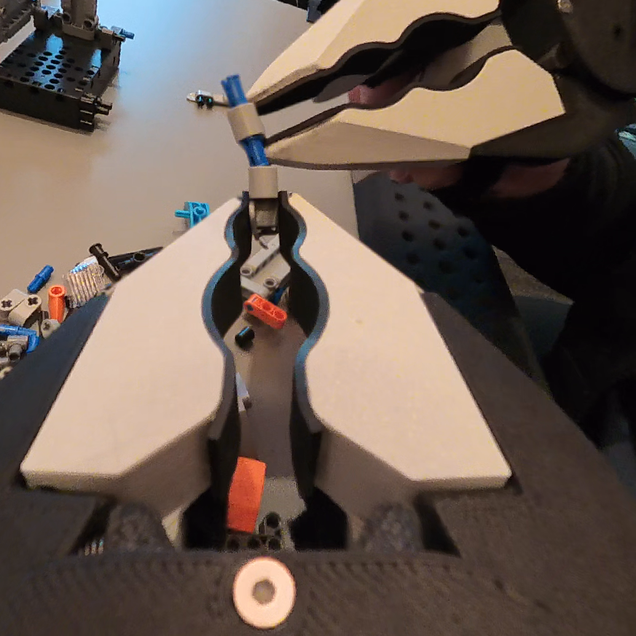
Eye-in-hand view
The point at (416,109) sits 13.9 centimeters from the camera.
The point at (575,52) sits 15.9 centimeters from the camera.
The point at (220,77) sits 41.6 centimeters from the camera.
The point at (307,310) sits 10.2 centimeters from the camera.
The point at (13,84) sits 28.0 centimeters from the camera.
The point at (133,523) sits 6.0 centimeters from the camera.
